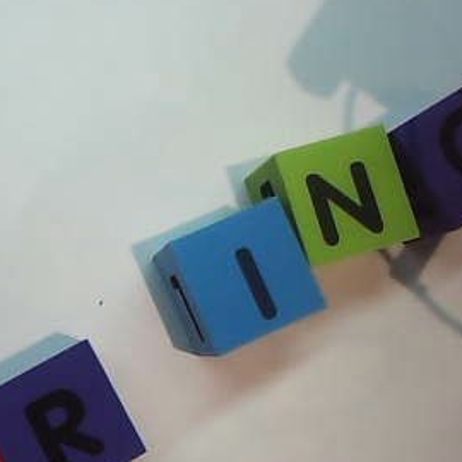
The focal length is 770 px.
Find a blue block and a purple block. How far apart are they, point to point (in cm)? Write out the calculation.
Blue block: at (238, 276), depth ≈ 31.6 cm
Purple block: at (57, 421), depth ≈ 30.1 cm
Difference in the image plane ≈ 9.2 cm
Depth difference = 31.6 − 30.1 = 1.5 cm
Distance = √(difference in the image plane² + depth difference²) = √(9.2² + 1.5²) = 9.3 cm
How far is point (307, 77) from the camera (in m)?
0.38
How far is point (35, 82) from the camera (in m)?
0.37
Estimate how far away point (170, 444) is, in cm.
35.4
